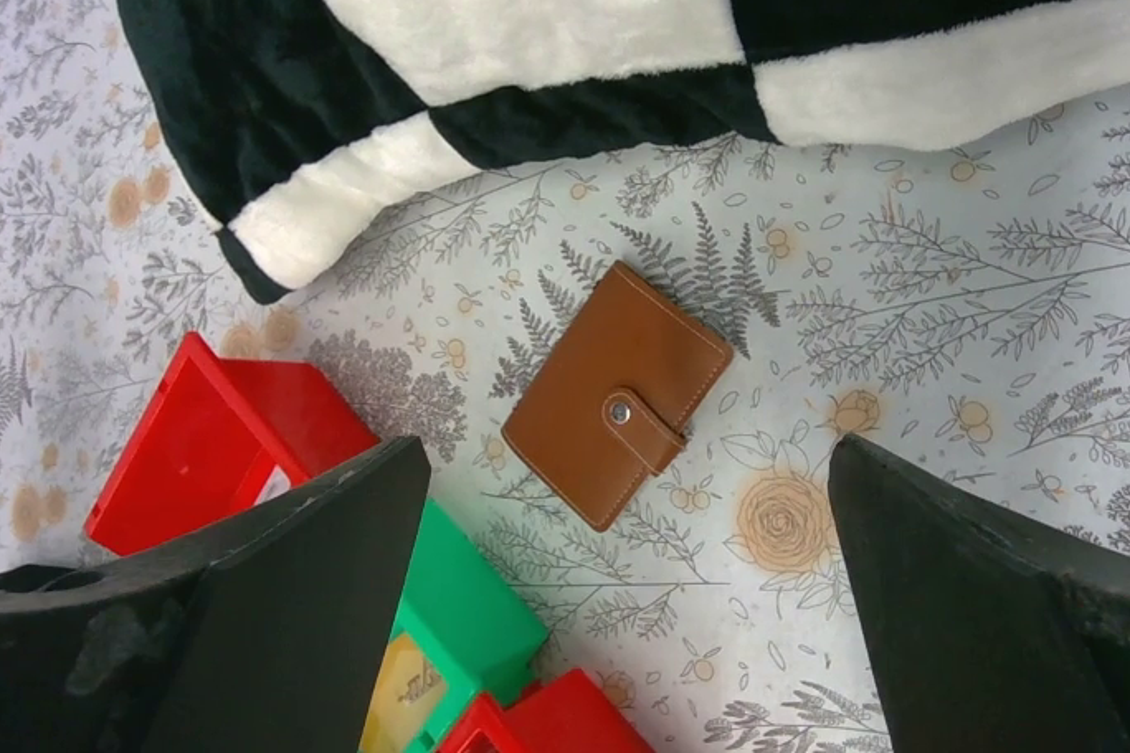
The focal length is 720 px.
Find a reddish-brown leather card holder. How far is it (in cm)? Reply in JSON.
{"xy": [638, 360], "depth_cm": 32.1}
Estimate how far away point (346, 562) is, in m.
0.109
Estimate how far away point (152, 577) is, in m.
0.075
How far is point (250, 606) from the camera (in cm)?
8.3
